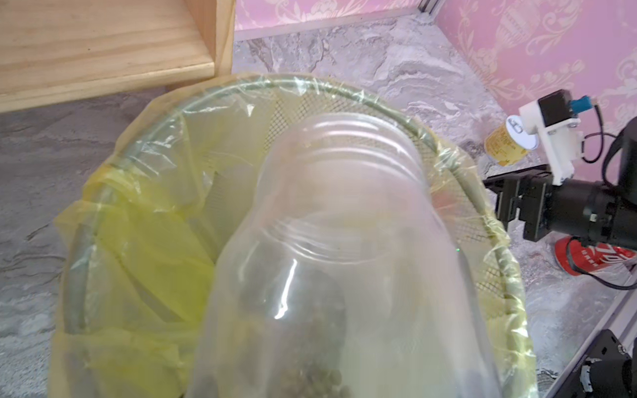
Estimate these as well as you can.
**Question:** Which of these is closer to the viewer: the point at (39, 267) or the point at (608, 74)?
[1] the point at (39, 267)
[2] the point at (608, 74)
**Answer:** 1

**Question:** Q: distance between the point at (39, 267) and the point at (586, 79)?
[1] 0.490 m
[2] 0.911 m
**Answer:** 2

**Question:** How much farther off is the point at (75, 49) than the point at (184, 210)?
[1] 0.067 m
[2] 0.033 m
**Answer:** 2

**Question:** Please compare the point at (593, 185) and the point at (586, 79) and say which is nearer to the camera.
[1] the point at (593, 185)
[2] the point at (586, 79)
**Answer:** 1

